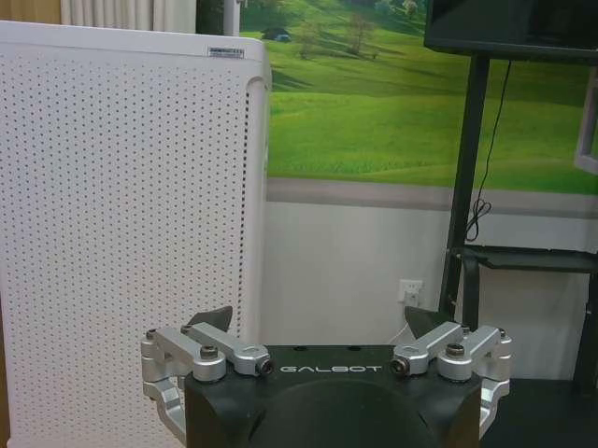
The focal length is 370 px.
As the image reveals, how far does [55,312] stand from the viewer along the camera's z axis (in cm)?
79.9

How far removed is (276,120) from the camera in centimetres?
123.1

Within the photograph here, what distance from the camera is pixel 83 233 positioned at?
77.0 centimetres

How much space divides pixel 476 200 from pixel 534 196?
207 millimetres

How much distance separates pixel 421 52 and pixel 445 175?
0.415 m

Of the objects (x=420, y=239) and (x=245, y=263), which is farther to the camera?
(x=420, y=239)

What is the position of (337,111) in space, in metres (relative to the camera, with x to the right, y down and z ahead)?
(0.125, -0.398, 1.232)

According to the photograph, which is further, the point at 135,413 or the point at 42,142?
the point at 135,413

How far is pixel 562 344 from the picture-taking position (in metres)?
1.374

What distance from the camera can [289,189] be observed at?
1280mm

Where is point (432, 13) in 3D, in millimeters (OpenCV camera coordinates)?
(336, -553, 929)

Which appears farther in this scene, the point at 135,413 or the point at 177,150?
the point at 135,413

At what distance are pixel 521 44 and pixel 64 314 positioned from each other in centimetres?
130.2

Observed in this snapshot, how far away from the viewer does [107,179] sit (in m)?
0.752

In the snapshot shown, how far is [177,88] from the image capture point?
72.0cm

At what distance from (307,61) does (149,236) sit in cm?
79.4

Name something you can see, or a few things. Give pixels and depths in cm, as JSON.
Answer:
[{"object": "appliance", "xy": [121, 233], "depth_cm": 77.1}]

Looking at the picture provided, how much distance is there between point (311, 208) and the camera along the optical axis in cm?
129.2
